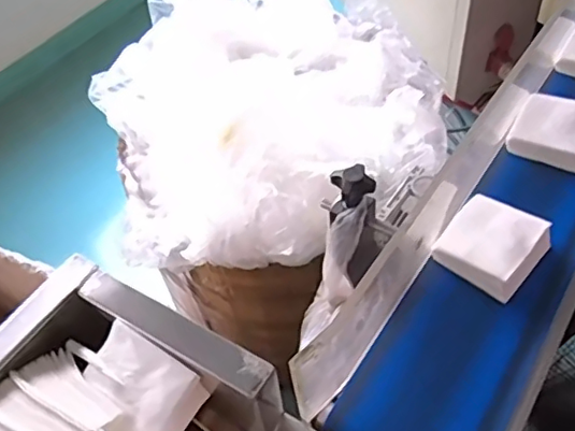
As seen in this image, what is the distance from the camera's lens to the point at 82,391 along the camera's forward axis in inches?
20.76

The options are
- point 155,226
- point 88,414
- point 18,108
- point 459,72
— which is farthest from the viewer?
point 18,108

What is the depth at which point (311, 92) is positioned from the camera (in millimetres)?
1152

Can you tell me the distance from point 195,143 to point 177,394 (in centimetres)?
68.8

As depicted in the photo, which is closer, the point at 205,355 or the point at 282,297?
the point at 205,355

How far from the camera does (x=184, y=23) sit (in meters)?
1.203

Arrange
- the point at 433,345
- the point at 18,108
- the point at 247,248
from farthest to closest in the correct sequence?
the point at 18,108, the point at 247,248, the point at 433,345

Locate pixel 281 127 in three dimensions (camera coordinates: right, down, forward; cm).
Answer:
(-1.1, -15.5, 108.2)

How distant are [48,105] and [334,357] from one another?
99.78 inches

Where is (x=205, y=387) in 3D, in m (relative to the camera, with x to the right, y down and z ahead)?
(-0.073, 0.153, 0.552)

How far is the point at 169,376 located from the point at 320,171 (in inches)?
16.99

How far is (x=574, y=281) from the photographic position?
0.651m

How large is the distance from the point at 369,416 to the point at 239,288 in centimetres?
54.6

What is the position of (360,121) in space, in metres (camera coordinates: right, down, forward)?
(0.123, -0.158, 1.028)

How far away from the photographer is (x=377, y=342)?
62.9 cm

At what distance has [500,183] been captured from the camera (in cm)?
74.7

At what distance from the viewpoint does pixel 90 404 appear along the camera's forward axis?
51.8 cm

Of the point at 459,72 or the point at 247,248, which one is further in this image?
the point at 459,72

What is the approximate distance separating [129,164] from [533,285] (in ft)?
2.469

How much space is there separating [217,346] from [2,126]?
98.55 inches

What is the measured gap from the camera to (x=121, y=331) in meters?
0.547

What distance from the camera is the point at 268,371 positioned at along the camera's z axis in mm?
502

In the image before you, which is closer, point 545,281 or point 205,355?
point 205,355
